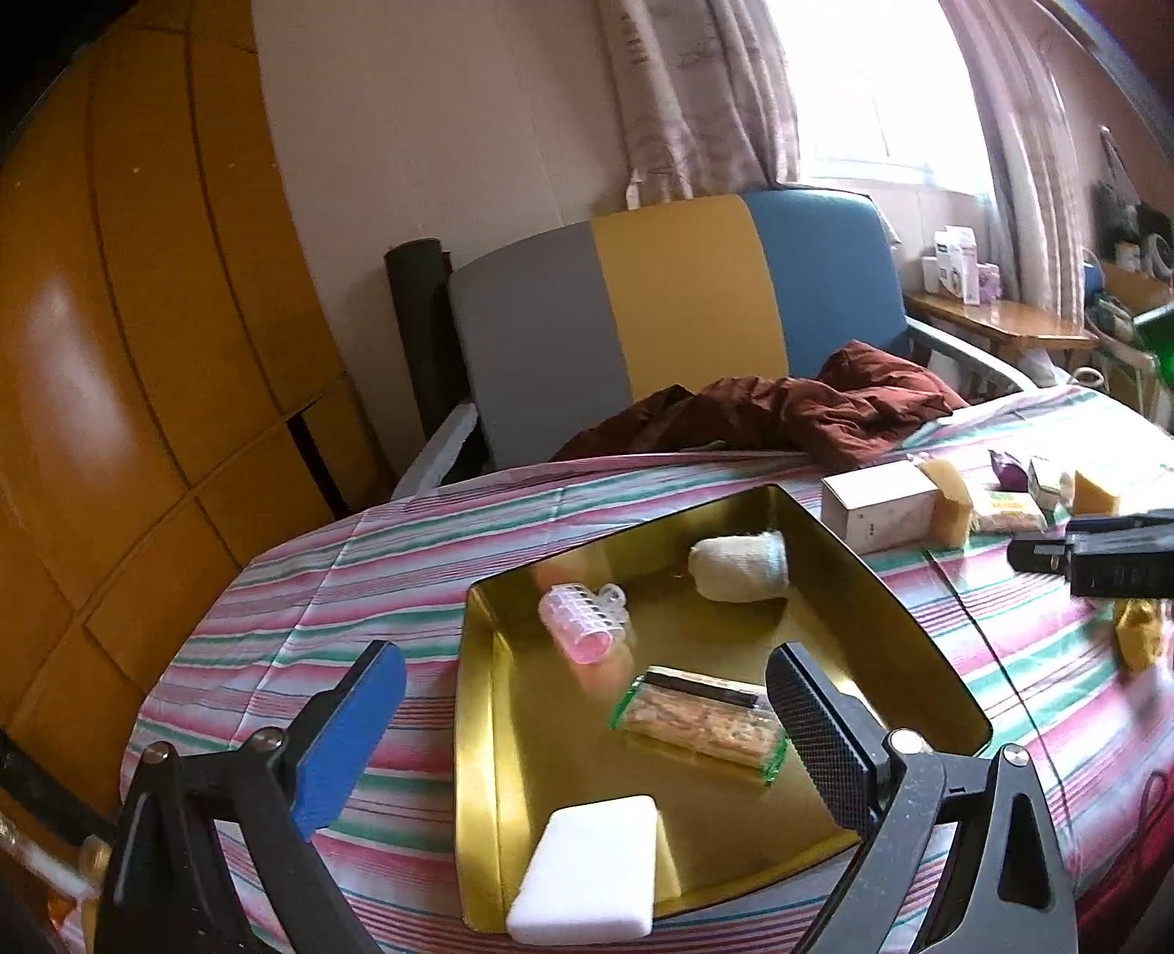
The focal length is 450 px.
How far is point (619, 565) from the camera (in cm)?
38.3
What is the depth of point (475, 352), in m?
1.029
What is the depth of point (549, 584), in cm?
37.9
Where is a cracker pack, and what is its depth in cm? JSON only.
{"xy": [698, 722], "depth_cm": 23.8}
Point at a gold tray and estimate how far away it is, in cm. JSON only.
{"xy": [910, 624], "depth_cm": 20.9}
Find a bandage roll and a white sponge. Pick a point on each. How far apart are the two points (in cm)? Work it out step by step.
Bandage roll: at (737, 565), depth: about 31.3 cm
White sponge: at (591, 873), depth: about 17.1 cm
Gap in the image plane: about 17.7 cm
Depth gap = 31.3 - 17.1 = 14.2 cm
Distance = sqrt(gap in the image plane^2 + depth gap^2) = sqrt(17.7^2 + 14.2^2) = 22.7 cm
